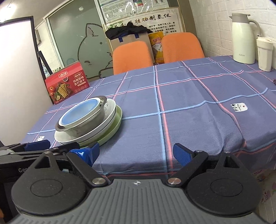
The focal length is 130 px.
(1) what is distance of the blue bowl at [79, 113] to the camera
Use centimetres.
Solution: 31.9cm.
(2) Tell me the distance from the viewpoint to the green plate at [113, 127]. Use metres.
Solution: 0.270m.
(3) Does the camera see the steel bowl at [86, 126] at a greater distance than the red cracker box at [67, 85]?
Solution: No.
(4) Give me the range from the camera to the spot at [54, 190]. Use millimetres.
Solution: 40mm.
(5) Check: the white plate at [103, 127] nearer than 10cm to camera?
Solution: No.
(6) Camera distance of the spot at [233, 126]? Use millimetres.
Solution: 189mm.
